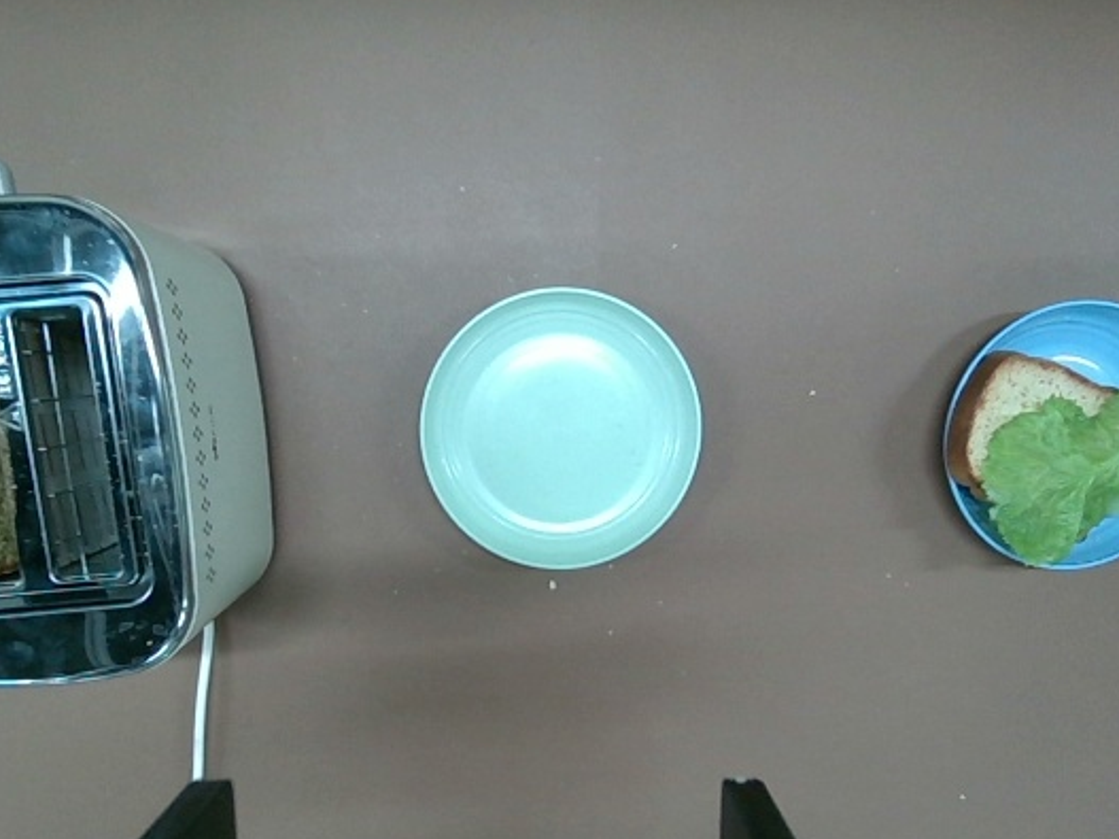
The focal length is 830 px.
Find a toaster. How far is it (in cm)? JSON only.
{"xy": [105, 326], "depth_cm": 40.5}
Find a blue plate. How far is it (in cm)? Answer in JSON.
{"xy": [1117, 347], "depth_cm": 60.5}
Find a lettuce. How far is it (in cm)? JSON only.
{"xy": [1062, 464], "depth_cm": 56.8}
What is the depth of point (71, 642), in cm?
42.4
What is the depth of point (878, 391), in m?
0.610
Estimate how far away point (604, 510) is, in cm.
60.4
